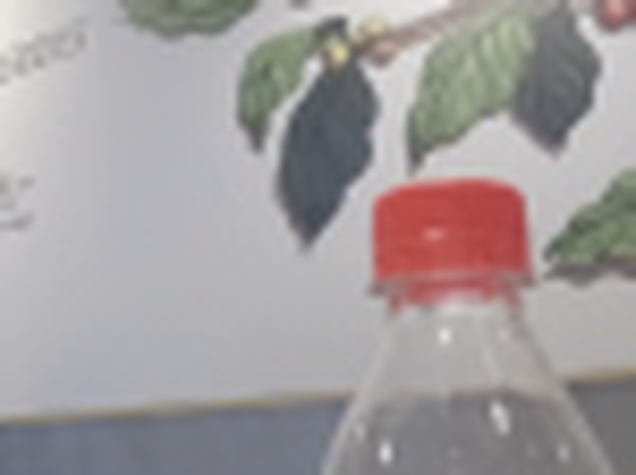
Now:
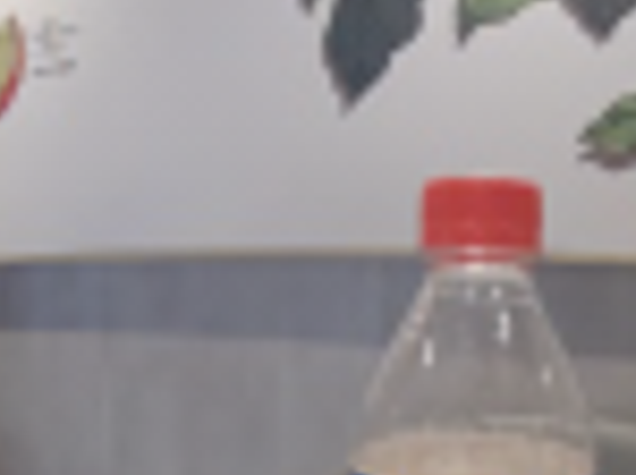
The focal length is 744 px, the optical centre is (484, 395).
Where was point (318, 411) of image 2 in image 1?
out of view
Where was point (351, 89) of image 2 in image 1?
[309, 226]
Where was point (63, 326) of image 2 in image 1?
out of view
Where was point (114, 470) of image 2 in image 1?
out of view
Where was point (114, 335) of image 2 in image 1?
out of view
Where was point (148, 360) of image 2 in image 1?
out of view
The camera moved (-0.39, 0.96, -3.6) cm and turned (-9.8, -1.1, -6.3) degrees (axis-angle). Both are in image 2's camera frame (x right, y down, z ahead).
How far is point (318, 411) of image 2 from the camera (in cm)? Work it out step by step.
In image 1: out of view, so can't triangulate
Depth: about 141.5 cm
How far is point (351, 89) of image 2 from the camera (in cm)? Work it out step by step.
In image 1: (309, 226)
Lens distortion: too large to triangulate
Depth: about 124.1 cm
